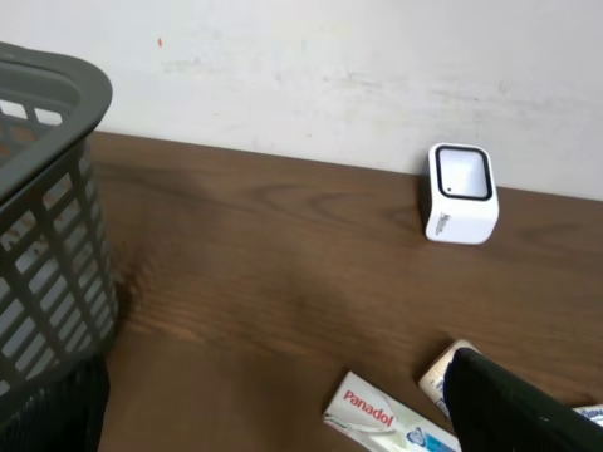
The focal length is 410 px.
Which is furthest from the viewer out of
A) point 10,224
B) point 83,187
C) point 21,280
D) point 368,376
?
point 368,376

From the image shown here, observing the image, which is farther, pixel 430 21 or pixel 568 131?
pixel 568 131

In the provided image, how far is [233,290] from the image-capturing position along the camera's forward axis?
1.588 feet

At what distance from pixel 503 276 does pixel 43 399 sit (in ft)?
1.841

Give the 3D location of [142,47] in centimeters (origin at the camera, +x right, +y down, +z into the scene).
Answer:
(-23.0, -25.8, 57.1)

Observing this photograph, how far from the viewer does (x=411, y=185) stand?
650 millimetres

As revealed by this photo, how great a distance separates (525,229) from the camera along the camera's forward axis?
0.605m

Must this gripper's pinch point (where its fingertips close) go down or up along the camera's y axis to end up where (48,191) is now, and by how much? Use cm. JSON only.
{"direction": "up", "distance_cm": 5.6}

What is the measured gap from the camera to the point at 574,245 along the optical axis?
59.1 centimetres

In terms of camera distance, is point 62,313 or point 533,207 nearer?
point 62,313

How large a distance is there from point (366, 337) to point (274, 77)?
37.3 cm

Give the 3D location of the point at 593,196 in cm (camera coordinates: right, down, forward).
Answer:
(45.2, -4.6, 66.0)

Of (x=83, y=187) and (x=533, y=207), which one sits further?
(x=533, y=207)

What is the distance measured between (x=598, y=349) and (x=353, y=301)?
0.279m

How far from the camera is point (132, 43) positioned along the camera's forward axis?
0.568 meters

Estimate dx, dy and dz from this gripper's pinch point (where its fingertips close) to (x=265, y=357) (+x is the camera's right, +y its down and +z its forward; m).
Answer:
(-0.031, 0.106, 0.337)

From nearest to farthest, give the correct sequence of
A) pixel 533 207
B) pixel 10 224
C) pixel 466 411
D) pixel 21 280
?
pixel 466 411 → pixel 10 224 → pixel 21 280 → pixel 533 207

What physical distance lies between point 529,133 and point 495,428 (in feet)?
2.020

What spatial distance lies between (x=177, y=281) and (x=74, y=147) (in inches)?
10.47

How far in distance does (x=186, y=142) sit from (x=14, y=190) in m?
0.501

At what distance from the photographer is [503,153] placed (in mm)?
626

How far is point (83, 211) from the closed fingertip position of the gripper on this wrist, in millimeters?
249

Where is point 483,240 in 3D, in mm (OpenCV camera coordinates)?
(242, 19, 562)

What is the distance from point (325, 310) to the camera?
1.571ft

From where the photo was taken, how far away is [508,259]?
56.2 centimetres

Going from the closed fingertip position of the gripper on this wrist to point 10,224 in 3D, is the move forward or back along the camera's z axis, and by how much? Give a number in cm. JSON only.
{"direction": "forward", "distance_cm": 11.8}

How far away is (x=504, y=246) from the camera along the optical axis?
0.577 metres
